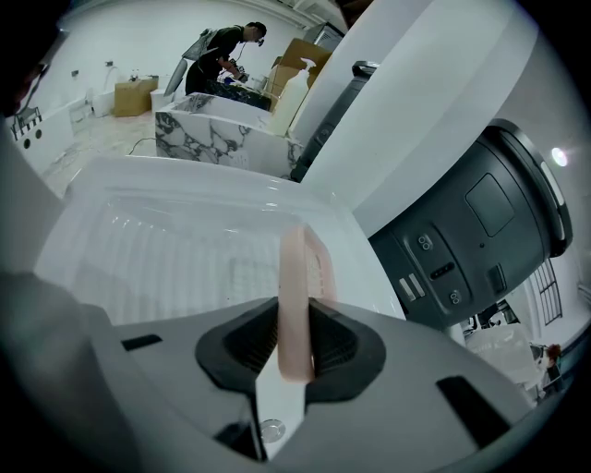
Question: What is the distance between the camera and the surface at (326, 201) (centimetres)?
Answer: About 28 centimetres.

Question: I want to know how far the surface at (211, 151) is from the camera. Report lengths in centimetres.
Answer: About 34 centimetres.

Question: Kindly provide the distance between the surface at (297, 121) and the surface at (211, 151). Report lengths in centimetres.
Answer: About 83 centimetres.

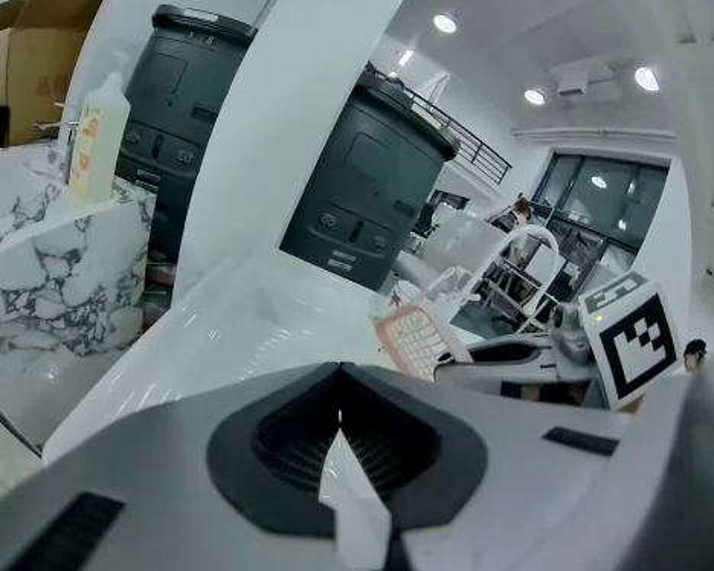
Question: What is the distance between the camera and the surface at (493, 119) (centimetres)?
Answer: About 499 centimetres.

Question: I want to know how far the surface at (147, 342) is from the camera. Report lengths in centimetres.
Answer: About 18 centimetres.

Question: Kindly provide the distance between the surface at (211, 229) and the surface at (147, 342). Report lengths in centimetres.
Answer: About 33 centimetres.

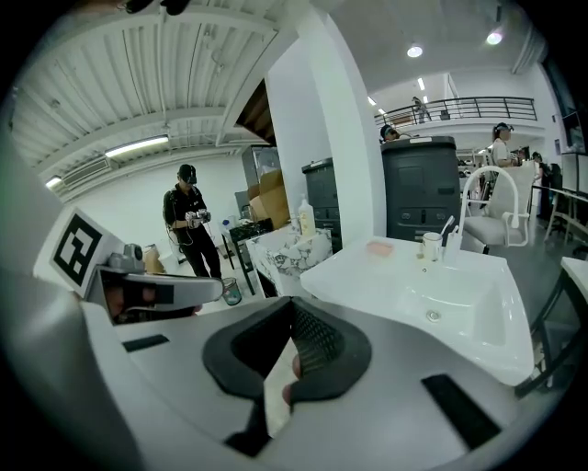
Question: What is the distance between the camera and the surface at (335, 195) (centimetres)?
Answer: About 116 centimetres.

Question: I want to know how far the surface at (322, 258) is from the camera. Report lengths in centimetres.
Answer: About 91 centimetres.

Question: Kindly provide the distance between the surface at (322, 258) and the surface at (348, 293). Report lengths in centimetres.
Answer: About 53 centimetres.

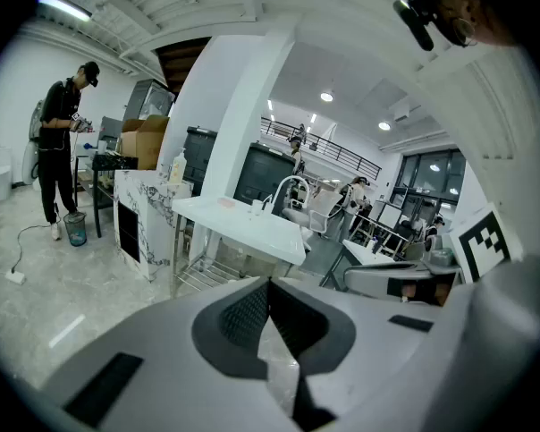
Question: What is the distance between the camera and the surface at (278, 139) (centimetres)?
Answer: About 543 centimetres.

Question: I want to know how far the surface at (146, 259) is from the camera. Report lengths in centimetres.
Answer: About 75 centimetres.

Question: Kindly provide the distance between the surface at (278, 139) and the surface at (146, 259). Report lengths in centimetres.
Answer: About 608 centimetres.

